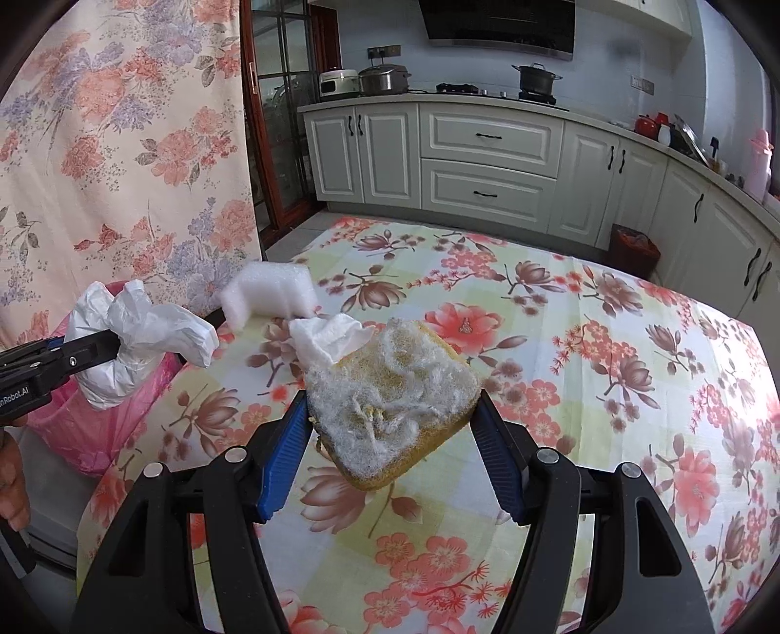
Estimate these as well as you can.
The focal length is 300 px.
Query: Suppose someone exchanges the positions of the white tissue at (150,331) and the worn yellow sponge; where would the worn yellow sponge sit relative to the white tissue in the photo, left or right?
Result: left
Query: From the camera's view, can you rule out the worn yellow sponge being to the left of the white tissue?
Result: yes
